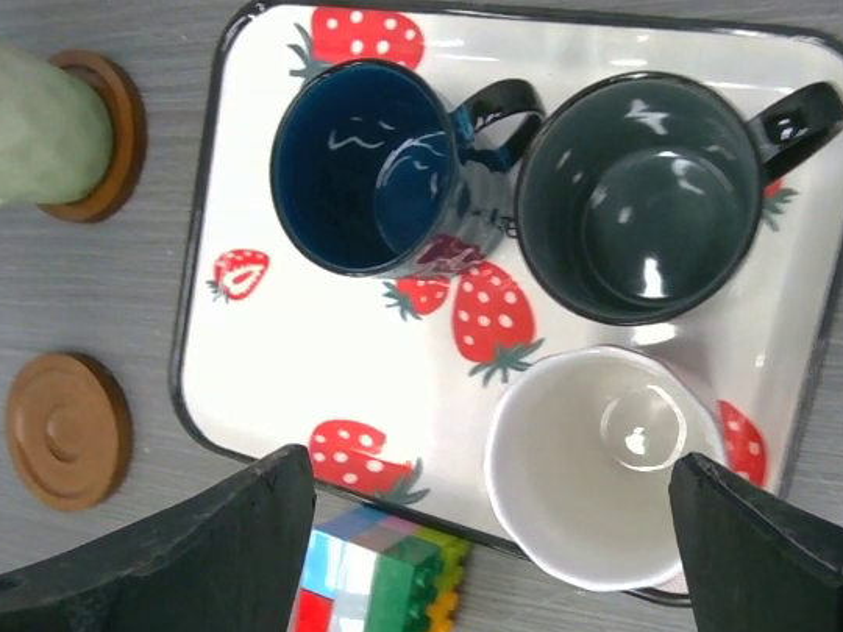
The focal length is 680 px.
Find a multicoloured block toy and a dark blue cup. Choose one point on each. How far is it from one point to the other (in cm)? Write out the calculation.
Multicoloured block toy: pixel (381, 571), depth ≈ 32.0 cm
Dark blue cup: pixel (386, 169), depth ≈ 35.1 cm
Difference in the image plane ≈ 20.1 cm
Depth difference = 35.1 - 32.0 = 3.1 cm
Total distance = √(difference in the image plane² + depth difference²) = √(20.1² + 3.1²) = 20.3 cm
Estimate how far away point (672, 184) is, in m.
0.31
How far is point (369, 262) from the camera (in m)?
0.32
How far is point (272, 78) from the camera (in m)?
0.39
